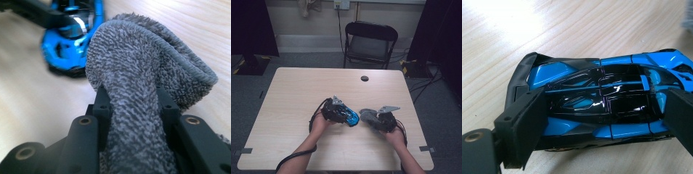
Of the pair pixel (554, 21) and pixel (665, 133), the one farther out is pixel (554, 21).
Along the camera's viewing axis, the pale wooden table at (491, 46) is one hundred seventy-three millimetres out.
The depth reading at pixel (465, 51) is one hundred seventy-four millimetres.
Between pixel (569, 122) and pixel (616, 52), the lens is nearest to pixel (569, 122).
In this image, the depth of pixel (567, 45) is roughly one hundred sixty-six millimetres.
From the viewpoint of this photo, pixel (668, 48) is one hundred fifty-three millimetres away.
